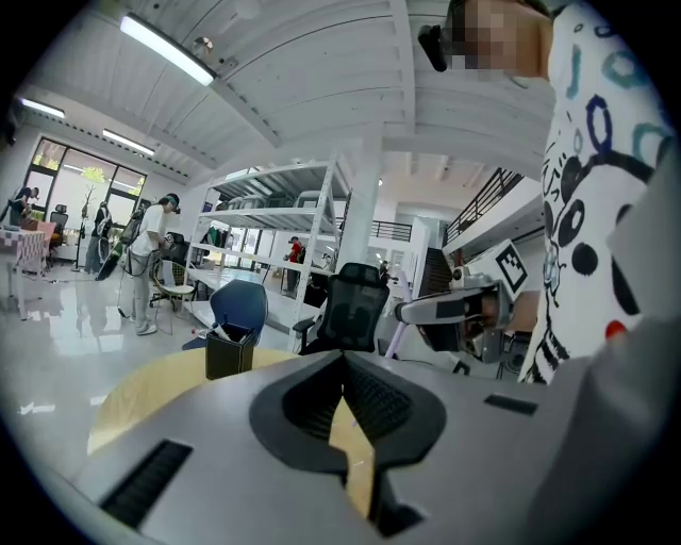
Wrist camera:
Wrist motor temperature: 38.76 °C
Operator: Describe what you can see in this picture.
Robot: A wide, bright workshop with white metal shelving, office chairs, a round wooden table and several people, seen past the black jaws of a gripper.
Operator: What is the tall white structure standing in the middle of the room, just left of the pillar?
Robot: A metal shelving unit
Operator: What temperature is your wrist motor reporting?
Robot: 38.76 °C
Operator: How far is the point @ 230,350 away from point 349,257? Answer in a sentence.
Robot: The straight-line distance between the point @ 230,350 and point 349,257 is 1.28 m.
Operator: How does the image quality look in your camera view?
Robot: It is a brightly lit fisheye view with strong distortion and dark corners.
